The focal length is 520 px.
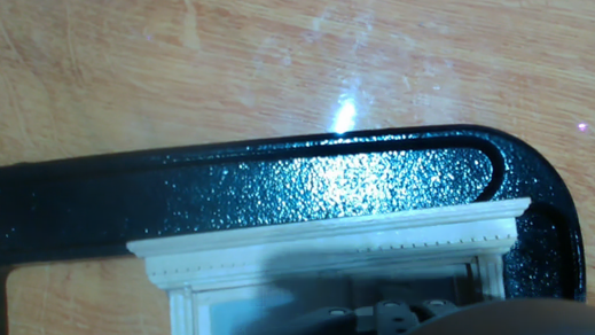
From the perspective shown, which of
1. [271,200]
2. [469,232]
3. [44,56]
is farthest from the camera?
[44,56]

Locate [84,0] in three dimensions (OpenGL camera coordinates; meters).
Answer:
(-0.102, 0.080, -0.253)

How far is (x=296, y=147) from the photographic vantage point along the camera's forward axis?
22.9cm

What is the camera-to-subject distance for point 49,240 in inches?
9.13

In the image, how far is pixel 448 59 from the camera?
24.4 centimetres

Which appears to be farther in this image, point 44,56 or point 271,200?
point 44,56

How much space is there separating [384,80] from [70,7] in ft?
0.507

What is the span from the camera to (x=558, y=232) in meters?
0.222

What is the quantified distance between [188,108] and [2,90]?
9.0 cm

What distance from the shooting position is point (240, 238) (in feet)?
0.687

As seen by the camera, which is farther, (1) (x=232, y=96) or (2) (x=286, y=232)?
(1) (x=232, y=96)

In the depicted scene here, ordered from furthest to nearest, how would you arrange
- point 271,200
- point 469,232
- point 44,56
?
point 44,56 → point 271,200 → point 469,232

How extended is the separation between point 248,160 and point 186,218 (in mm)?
38

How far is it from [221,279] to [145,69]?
10.8cm

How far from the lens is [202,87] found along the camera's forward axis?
0.248 metres

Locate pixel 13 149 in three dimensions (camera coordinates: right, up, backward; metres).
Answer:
(-0.135, 0.008, -0.250)

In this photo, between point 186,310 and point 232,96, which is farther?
point 232,96

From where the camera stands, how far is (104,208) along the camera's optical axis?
0.232 meters

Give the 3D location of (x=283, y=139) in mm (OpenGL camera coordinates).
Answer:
(-6, 13, -231)

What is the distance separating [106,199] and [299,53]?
11.1 centimetres

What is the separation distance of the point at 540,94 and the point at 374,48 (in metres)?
0.080

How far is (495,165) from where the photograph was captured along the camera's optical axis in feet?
0.741

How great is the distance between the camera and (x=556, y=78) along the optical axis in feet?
0.790
